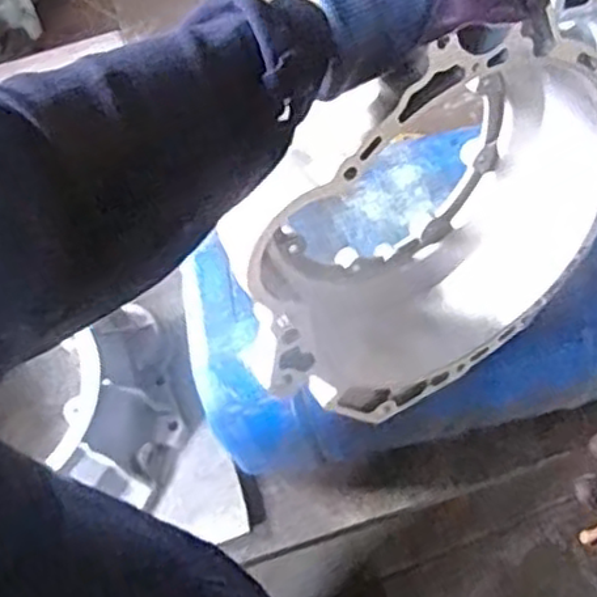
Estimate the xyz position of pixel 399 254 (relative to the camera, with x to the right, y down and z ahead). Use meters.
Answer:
(0.097, -0.043, 0.767)

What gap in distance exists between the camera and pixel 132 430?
90.6 centimetres

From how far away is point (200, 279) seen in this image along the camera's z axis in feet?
2.636

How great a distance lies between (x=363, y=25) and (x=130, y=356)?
2.016 ft

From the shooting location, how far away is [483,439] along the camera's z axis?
3.086 feet

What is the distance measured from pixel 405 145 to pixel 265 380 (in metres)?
0.368

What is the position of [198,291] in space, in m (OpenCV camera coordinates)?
(-0.092, -0.009, 0.785)

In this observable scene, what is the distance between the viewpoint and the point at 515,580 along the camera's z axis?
1297 millimetres

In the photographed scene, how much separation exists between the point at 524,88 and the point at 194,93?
0.389 meters

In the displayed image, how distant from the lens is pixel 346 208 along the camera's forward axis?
840mm

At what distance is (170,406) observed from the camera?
3.215 feet

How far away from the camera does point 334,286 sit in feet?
2.405

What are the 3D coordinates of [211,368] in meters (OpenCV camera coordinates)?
(-0.078, 0.063, 0.783)

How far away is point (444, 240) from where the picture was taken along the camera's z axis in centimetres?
77.6

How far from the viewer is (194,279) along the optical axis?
782 mm
